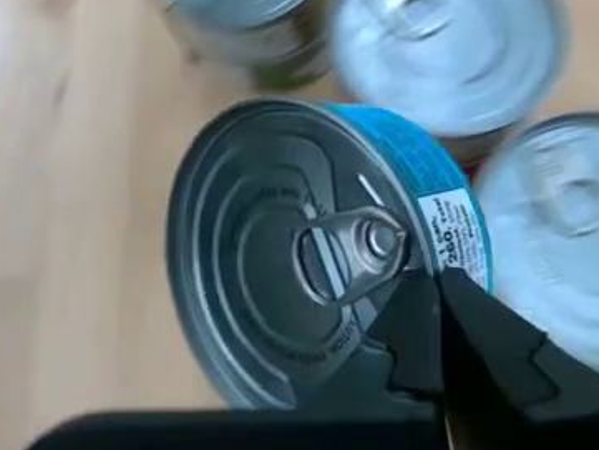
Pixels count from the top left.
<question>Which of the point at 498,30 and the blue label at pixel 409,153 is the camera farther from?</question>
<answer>the point at 498,30</answer>
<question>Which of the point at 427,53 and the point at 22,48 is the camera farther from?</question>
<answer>the point at 22,48</answer>
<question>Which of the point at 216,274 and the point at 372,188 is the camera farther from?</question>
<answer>the point at 216,274</answer>
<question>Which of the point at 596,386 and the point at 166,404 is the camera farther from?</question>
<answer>the point at 166,404</answer>
